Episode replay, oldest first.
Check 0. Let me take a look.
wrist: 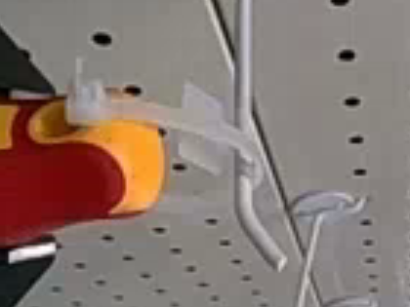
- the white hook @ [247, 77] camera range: 16.5 cm
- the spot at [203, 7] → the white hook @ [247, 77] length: 5.9 cm
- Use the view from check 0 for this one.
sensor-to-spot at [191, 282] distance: 41.7 cm
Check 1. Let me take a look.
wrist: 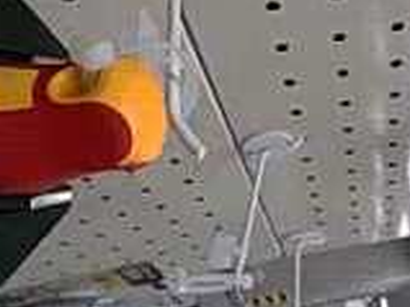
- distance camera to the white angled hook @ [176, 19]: 17.9 cm
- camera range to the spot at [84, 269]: 51.0 cm
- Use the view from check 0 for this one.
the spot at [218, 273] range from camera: 40.7 cm
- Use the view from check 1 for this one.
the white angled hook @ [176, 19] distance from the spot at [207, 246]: 33.0 cm
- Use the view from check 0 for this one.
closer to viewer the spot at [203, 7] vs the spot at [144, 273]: The spot at [203, 7]
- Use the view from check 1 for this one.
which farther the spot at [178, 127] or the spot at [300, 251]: The spot at [300, 251]
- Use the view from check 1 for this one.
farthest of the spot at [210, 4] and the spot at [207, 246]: The spot at [207, 246]
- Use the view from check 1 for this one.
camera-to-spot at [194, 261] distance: 51.2 cm
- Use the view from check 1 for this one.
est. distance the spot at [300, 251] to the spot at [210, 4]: 30.3 cm
